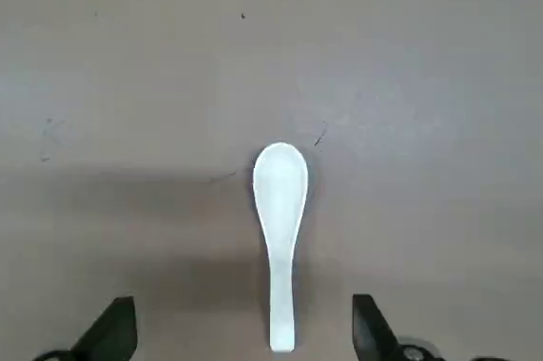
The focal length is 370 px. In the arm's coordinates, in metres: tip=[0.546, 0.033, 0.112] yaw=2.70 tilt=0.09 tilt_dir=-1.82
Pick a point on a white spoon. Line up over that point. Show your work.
White spoon: pixel (280, 170)
Going straight down, the gripper lands at: (258, 244)
Error right in the image ≈ 0.015 m
Error up in the image ≈ 0.052 m
Image right, in the arm's axes = (cos(yaw), sin(yaw)) = (cos(2.70), sin(2.70)) = (-0.904, 0.427)
Image up, in the arm's axes = (-sin(yaw), cos(yaw)) = (-0.427, -0.904)
Move = error right × image right + error up × image up = 0.015 × (-0.904, 0.427) + 0.052 × (-0.427, -0.904) = (-0.036, -0.041) m
Goal = tip + move = (0.546, 0.033) + (-0.036, -0.041) = (0.510, -0.008) m
Distance to move = √((-0.036)² + (-0.041)²) = 0.055 m
Lined up before the move (within 0.02 m)? 0.055 ≥ 0.02, so no
